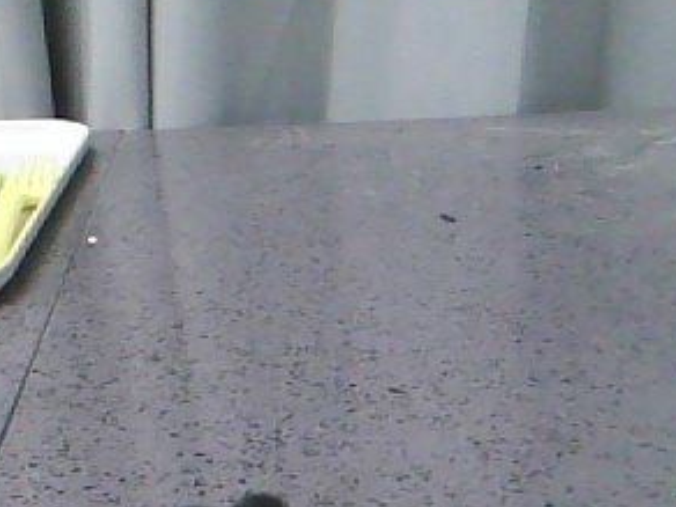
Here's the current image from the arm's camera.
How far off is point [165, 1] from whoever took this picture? Looks like 26.7 inches.
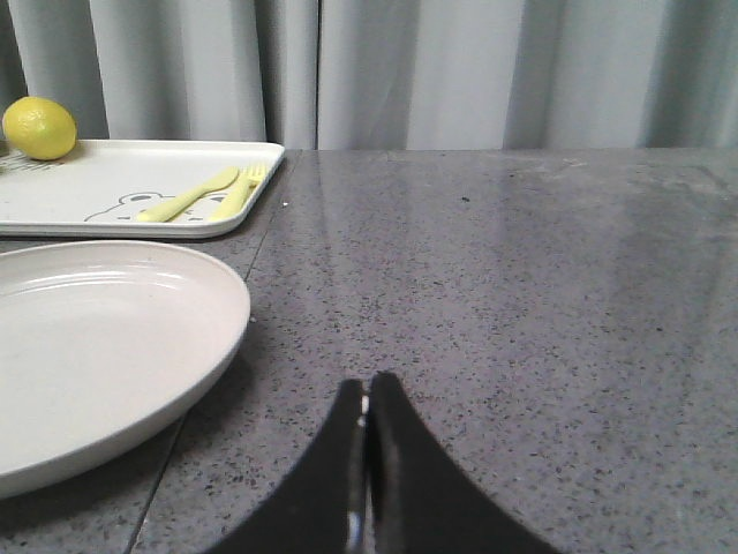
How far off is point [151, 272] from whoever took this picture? Looks like 13.5 inches.
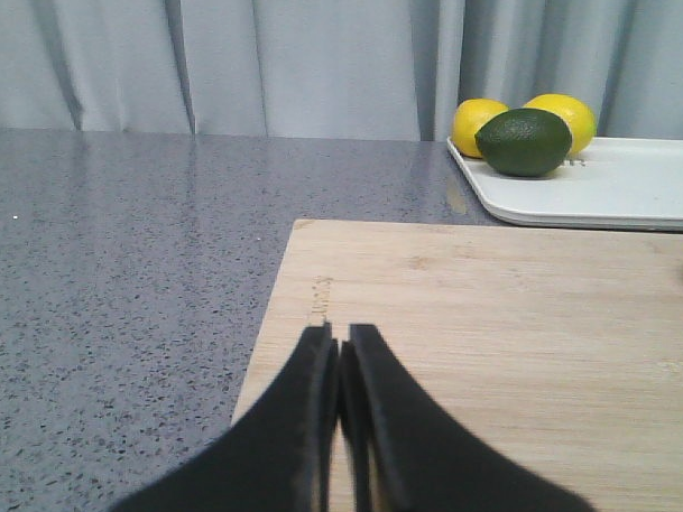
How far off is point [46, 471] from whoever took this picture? Looks like 7.9 inches.
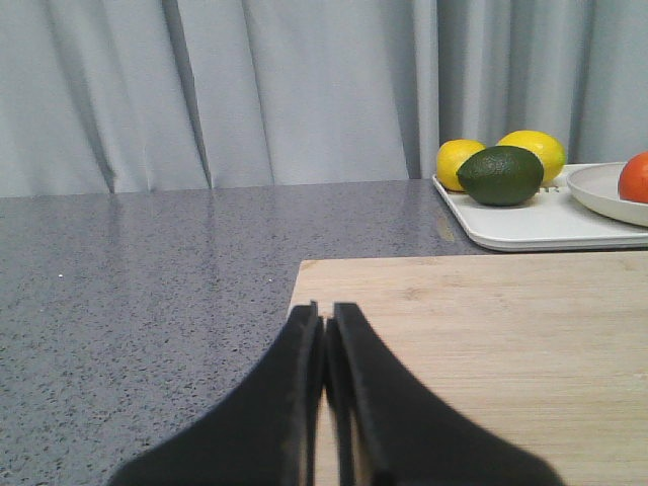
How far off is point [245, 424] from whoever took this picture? Looks like 2.7 inches.
